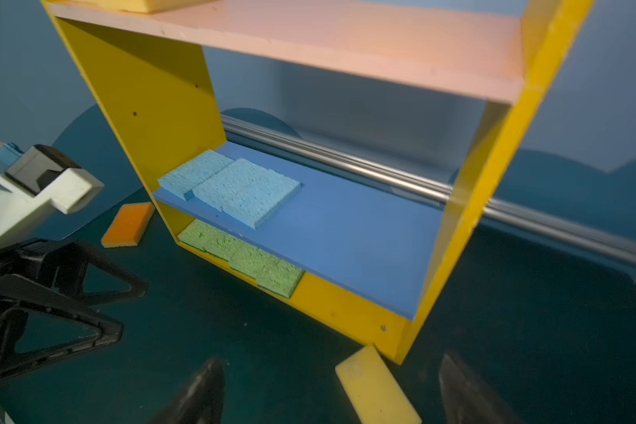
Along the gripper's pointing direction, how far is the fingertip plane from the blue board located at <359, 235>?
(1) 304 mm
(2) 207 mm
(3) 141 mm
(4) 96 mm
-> (1)
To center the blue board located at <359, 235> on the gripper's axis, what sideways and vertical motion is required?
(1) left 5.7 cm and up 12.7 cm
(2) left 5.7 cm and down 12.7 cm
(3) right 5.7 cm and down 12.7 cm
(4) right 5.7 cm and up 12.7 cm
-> (3)
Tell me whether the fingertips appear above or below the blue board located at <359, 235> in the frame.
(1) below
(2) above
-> (1)
